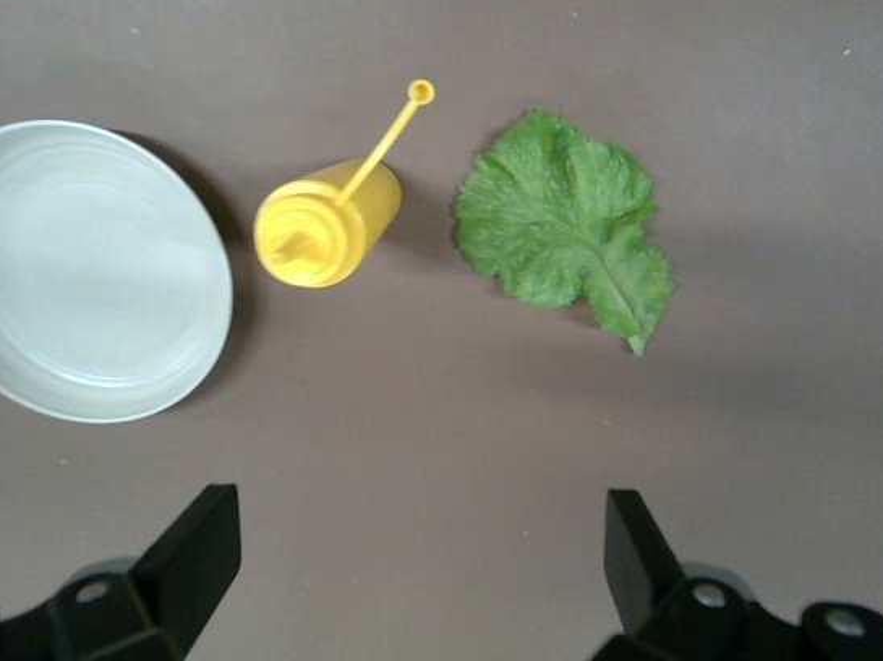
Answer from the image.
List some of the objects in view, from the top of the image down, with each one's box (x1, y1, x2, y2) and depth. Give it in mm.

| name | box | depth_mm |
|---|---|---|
| yellow squeeze bottle | [254, 79, 436, 288] | 255 |
| green lettuce leaf | [454, 112, 674, 355] | 391 |

